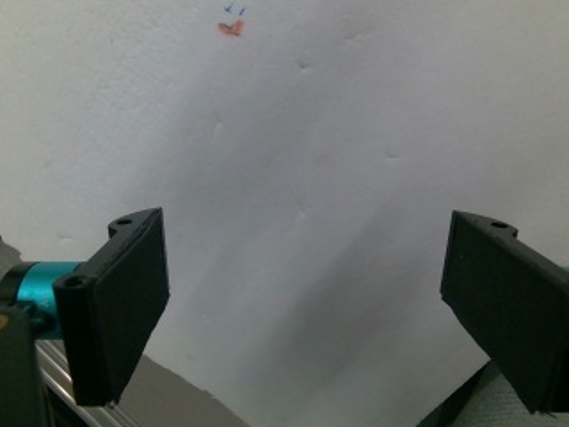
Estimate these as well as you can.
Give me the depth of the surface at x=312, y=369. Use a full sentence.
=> From the viewpoint of this photo, the surface at x=312, y=369 is 16 centimeters away.
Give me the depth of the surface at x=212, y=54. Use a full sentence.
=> From the viewpoint of this photo, the surface at x=212, y=54 is 14 centimeters away.
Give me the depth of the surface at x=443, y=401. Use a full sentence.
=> From the viewpoint of this photo, the surface at x=443, y=401 is 15 centimeters away.
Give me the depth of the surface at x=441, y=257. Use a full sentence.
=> From the viewpoint of this photo, the surface at x=441, y=257 is 14 centimeters away.
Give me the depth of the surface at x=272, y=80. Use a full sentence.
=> From the viewpoint of this photo, the surface at x=272, y=80 is 14 centimeters away.
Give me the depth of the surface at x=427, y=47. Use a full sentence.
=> From the viewpoint of this photo, the surface at x=427, y=47 is 13 centimeters away.
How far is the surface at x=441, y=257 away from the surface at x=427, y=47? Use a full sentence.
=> Between the surface at x=441, y=257 and the surface at x=427, y=47, the distance is 7 centimeters.
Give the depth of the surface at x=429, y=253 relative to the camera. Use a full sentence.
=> The estimated depth of the surface at x=429, y=253 from the camera is 14 centimeters.
